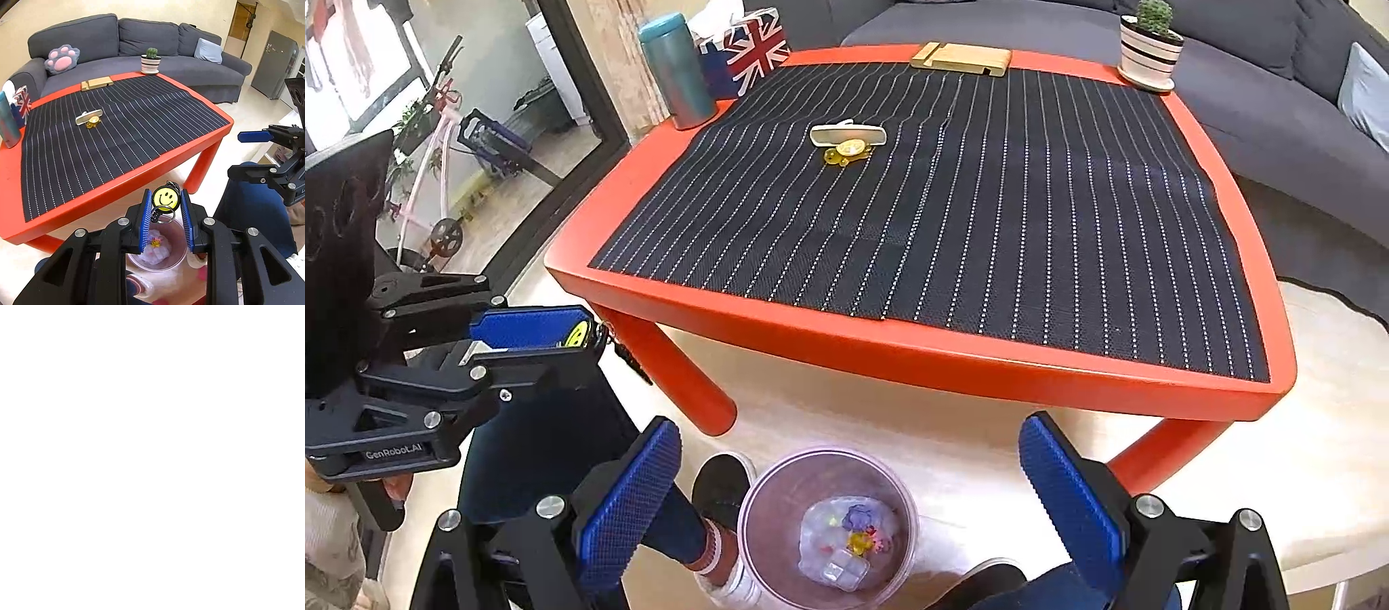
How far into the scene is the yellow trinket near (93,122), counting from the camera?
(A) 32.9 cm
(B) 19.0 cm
(A) 32.9 cm
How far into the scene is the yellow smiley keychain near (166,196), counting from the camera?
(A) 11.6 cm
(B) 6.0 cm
(A) 11.6 cm
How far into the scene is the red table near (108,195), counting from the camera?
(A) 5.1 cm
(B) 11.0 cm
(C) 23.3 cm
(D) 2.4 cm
(C) 23.3 cm
